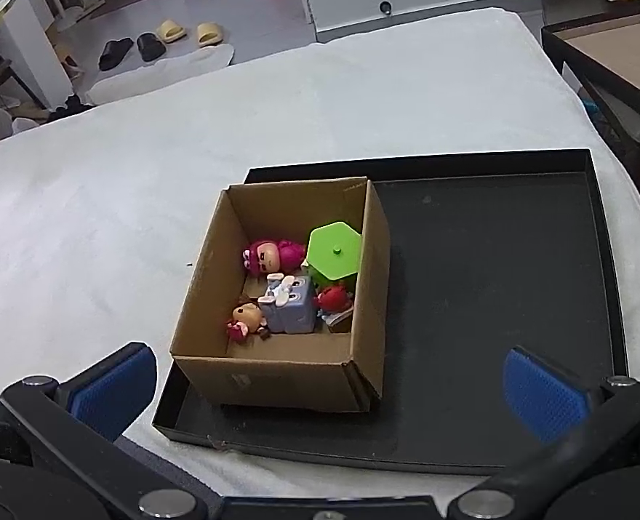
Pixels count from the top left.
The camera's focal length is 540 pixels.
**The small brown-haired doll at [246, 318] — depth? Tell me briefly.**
Maybe 53.0 cm.

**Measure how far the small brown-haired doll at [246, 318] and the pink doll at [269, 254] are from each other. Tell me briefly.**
The distance is about 7.7 cm.

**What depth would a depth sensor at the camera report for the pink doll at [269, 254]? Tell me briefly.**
56.8 cm or so.

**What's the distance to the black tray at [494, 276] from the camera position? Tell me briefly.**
Roughly 53.2 cm.

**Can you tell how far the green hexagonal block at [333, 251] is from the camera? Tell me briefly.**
The depth is 50.5 cm.

